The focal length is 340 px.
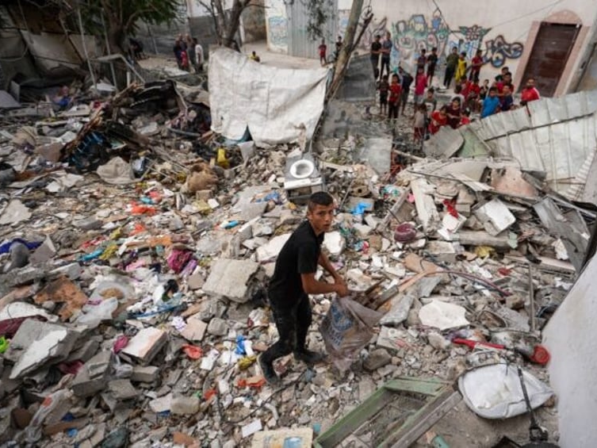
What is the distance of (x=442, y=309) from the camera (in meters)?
3.69

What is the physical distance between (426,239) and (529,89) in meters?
5.90

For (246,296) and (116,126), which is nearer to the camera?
(246,296)

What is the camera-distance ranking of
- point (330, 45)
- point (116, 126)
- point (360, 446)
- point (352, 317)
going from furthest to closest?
point (330, 45), point (116, 126), point (352, 317), point (360, 446)

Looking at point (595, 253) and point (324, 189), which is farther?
point (324, 189)

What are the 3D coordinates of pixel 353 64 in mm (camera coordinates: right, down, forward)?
(1397, -4050, 8529)

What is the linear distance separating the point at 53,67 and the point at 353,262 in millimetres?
14920

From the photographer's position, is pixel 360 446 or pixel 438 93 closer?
pixel 360 446

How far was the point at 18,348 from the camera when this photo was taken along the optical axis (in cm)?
306

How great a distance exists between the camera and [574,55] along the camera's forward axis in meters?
10.7

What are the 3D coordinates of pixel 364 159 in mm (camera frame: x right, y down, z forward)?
(1389, -1351, 7053)

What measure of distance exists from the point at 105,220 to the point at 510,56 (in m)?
13.9

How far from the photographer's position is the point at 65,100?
11.7 m

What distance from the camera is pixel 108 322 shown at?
12.2 ft

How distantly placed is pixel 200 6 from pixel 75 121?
53.8 ft

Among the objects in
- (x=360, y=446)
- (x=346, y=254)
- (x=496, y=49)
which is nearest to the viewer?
(x=360, y=446)

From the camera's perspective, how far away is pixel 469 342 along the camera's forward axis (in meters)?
3.26

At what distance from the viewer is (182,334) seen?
3676 mm

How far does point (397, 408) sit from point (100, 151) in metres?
8.08

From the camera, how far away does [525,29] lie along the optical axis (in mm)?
11351

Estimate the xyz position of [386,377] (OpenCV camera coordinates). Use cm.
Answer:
(82, 142, 310)

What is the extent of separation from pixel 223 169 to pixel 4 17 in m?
13.4

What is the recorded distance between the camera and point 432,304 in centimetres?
376
